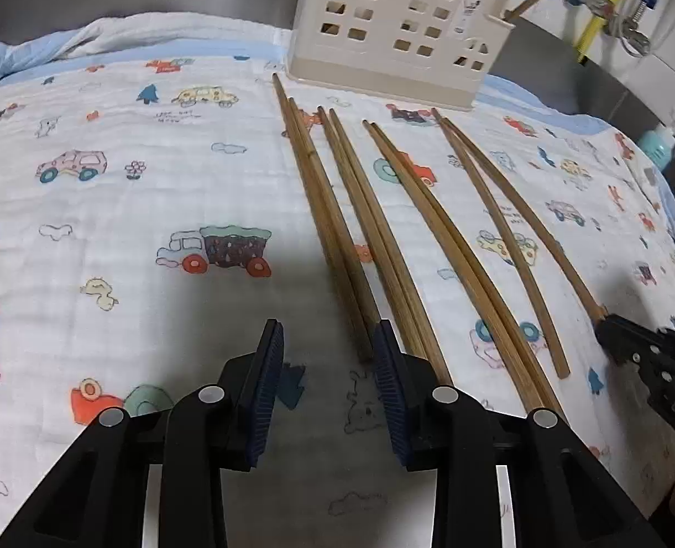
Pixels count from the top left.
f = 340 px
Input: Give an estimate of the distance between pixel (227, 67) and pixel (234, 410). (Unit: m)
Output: 0.282 m.
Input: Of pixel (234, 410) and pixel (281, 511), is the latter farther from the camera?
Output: Yes.
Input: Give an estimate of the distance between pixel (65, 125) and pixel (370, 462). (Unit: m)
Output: 0.278 m.
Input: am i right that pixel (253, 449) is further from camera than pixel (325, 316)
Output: No.
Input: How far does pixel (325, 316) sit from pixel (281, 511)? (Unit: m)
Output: 0.085 m.
